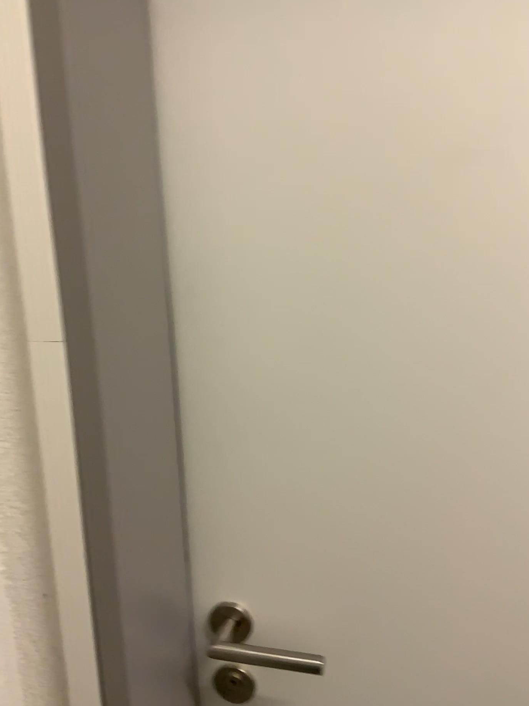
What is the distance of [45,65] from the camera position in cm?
50

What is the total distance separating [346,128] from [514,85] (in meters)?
0.15

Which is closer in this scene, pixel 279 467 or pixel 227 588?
pixel 279 467

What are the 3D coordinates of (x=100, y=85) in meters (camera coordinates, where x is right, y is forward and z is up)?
(-0.14, 0.53, 0.23)

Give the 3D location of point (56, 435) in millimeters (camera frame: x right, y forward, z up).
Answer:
(-190, 568, -75)

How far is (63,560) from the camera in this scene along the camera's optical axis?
1.98ft

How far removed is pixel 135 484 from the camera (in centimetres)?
64

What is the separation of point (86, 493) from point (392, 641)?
39 cm

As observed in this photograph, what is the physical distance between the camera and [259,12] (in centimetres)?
59

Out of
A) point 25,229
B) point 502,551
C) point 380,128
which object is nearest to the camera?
point 25,229

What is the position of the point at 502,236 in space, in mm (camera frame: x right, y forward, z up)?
(224, 579, 110)

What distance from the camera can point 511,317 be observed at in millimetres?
592

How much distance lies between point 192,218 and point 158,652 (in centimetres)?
49

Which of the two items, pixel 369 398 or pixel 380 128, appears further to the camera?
pixel 369 398

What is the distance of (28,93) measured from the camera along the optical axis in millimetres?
506

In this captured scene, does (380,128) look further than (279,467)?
No

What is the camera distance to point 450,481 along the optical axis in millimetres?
646

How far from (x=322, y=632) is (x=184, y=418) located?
0.30 meters

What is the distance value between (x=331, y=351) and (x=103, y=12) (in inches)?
14.9

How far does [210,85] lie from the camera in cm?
62

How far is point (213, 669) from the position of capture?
787 mm

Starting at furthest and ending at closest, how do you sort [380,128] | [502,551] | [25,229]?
[502,551] > [380,128] > [25,229]

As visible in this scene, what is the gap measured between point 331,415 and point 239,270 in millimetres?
184
